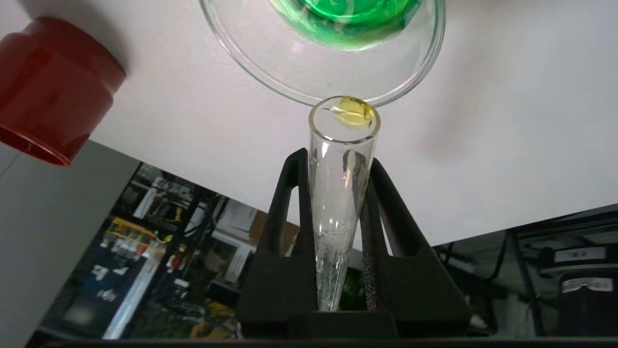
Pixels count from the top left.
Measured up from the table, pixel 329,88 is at 3 centimeters.
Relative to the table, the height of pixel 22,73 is 6 centimeters.
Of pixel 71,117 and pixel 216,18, pixel 71,117 is higher.
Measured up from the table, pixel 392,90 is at 4 centimeters.
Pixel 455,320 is 12 centimeters above the table.
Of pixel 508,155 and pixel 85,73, pixel 85,73 is higher.
